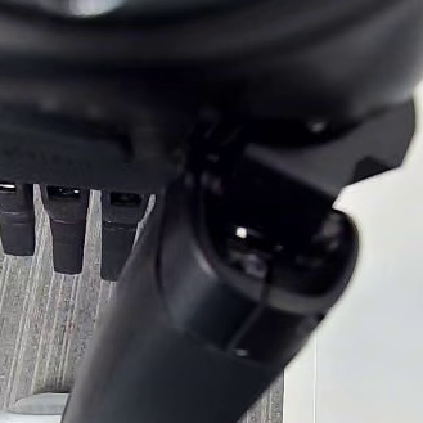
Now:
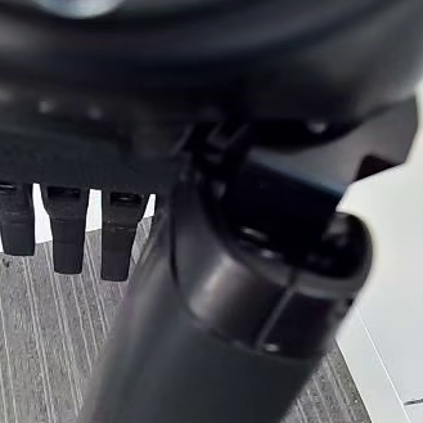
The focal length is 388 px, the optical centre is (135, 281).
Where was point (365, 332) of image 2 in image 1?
[320, 377]
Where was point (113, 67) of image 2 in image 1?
on the gripper
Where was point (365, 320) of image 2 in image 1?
[325, 367]
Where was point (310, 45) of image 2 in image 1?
on the gripper
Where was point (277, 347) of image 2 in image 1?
on the gripper
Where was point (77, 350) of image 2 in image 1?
[42, 281]
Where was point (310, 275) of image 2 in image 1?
on the gripper
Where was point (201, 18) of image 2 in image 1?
on the gripper
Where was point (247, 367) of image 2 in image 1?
on the gripper
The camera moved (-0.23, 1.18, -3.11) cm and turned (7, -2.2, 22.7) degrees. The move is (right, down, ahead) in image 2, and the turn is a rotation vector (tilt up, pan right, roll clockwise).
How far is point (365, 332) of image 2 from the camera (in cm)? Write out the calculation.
Same point in image 1: (320, 377)
Lens distortion: small
Corrected for the turn = (320, 377) rotated by (-7, 2.2, -22.7) degrees = (377, 343)
Shift in x = 377 - 365 = 12 px
Pixels from centre = 377 - 135 = 242 px
Depth = (focal length × move right - pixels from centre × move ahead) / shift = (388 × (-0.23) - 242 × (-3.11)) / 12 = (-89.24 - (-752.62)) / 12 = 663.38 / 12 = 55.3 cm
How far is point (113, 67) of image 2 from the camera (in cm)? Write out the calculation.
Same point in image 1: it moves with the camera, so can't triangulate
Depth by eye ≈ 4.7 cm
